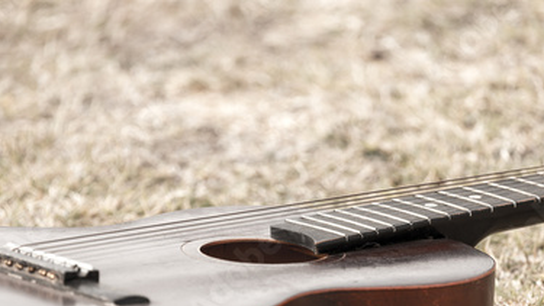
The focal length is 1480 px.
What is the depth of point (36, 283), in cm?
90.4
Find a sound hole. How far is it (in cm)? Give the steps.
Position in the image: (258, 251)
Endpoints: (200, 248), (324, 255)
Apparent size = sqrt((324 - 200)**2 + (255 - 248)**2) = 124 px
Physical size ~ 8.5 cm
Depth = focal length * physical size / apparent size = 1480 * 8.5 / 124 = 101.5 cm
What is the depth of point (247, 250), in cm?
101.9
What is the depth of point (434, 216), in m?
0.997
